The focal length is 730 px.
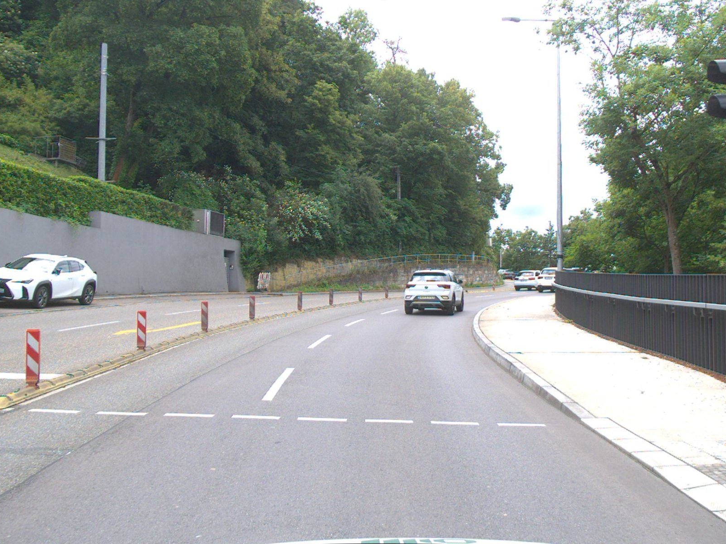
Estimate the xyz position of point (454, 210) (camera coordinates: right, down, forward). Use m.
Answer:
(8.35, -5.40, 66.68)

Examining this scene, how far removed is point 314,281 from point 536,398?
123ft

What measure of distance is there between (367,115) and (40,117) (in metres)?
25.2

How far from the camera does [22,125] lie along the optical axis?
41878mm

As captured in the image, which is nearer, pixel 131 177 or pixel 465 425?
pixel 465 425

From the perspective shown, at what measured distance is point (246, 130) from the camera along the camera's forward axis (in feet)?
153

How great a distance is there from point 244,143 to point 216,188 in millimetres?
3273

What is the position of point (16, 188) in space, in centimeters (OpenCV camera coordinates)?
(-1211, -280, 2589)

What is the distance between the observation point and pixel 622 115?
20.8m

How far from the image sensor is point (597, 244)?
29.5 metres

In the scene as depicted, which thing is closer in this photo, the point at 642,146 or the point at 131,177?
the point at 642,146

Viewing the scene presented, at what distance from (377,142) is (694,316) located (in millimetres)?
48643

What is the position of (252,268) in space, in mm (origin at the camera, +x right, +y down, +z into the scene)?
(-6284, -216, 41623)

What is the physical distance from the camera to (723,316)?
1024 centimetres

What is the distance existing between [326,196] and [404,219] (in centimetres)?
941

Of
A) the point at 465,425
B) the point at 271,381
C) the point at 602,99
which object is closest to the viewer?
the point at 465,425

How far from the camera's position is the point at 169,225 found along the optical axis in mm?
36090

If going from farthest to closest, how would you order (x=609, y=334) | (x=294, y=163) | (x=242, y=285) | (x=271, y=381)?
(x=294, y=163) → (x=242, y=285) → (x=609, y=334) → (x=271, y=381)

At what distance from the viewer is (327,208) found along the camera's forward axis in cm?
4801

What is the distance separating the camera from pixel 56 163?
39368mm

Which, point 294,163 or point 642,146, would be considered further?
point 294,163

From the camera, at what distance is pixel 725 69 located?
585cm

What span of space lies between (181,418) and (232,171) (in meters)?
38.4
